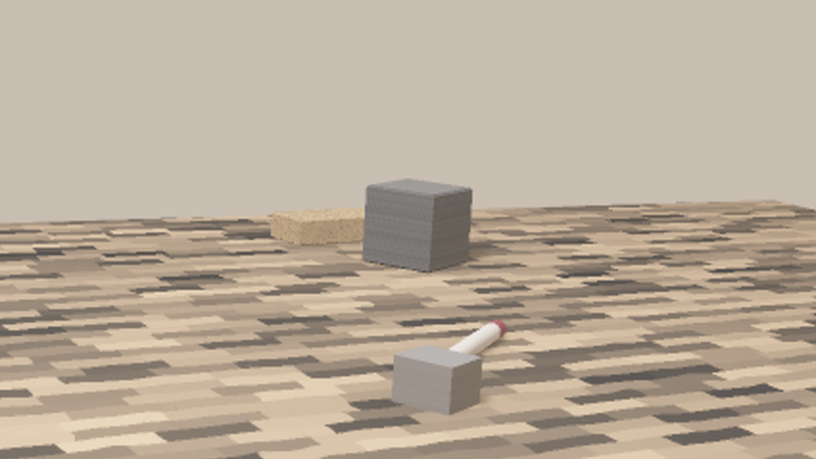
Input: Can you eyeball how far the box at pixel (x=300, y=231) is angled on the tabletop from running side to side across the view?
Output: approximately 38°
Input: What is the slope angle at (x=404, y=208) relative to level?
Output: approximately 90°
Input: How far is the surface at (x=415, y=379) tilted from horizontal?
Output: approximately 90°
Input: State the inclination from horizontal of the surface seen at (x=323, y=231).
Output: approximately 90°
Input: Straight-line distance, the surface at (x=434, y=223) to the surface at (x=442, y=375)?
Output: approximately 30.5cm
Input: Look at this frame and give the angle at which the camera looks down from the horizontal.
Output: approximately 10°
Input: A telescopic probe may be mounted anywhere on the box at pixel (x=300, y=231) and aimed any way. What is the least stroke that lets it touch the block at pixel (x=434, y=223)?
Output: approximately 4.0cm
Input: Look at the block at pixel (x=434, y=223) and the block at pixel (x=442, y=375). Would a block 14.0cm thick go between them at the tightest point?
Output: yes
